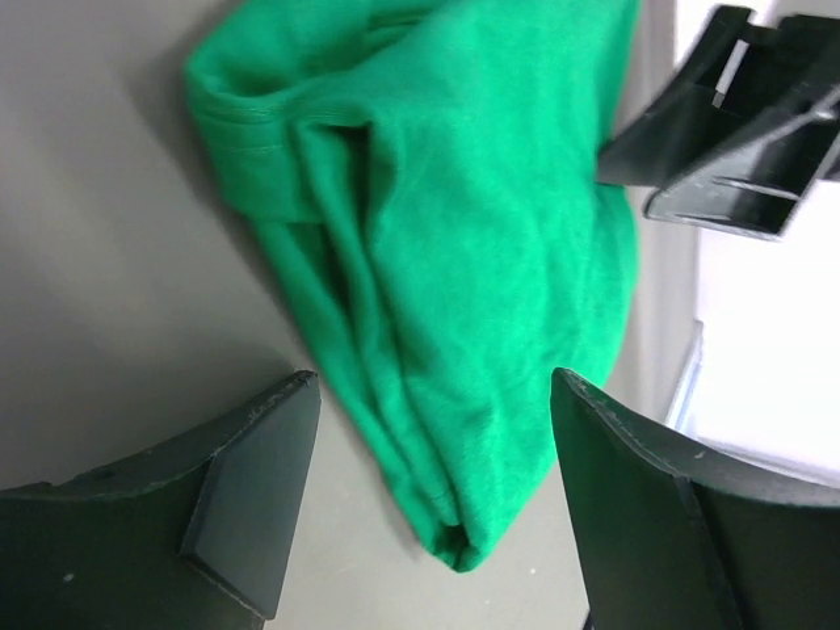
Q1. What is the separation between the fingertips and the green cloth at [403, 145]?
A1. 68 millimeters

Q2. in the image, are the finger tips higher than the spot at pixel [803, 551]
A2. yes

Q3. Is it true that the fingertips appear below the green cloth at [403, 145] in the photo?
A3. yes

